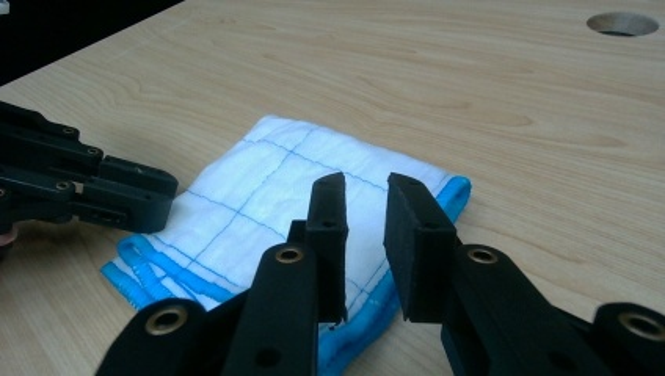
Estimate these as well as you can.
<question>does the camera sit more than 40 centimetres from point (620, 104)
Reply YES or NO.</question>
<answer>NO.</answer>
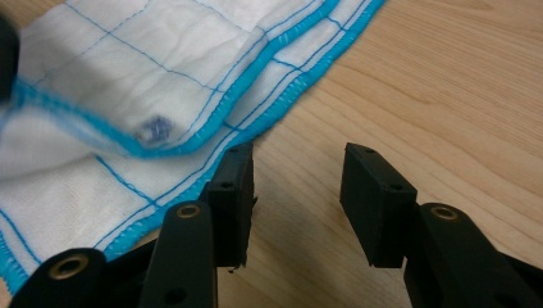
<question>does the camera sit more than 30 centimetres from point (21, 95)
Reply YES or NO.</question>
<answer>NO.</answer>
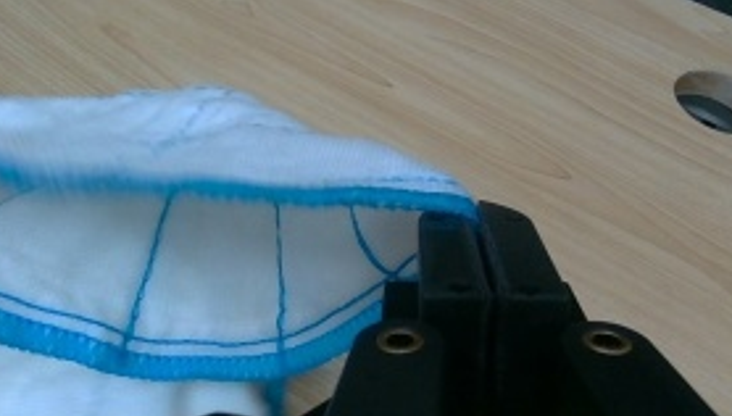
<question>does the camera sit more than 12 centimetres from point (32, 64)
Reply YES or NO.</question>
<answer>YES.</answer>
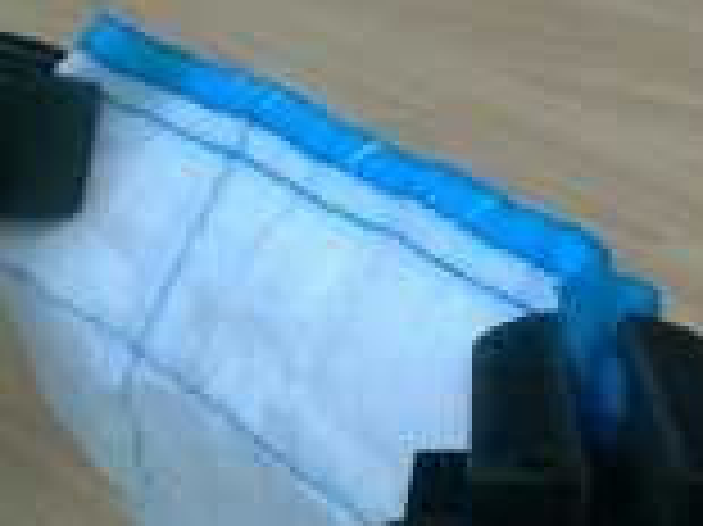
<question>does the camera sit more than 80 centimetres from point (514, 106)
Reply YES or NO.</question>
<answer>NO.</answer>
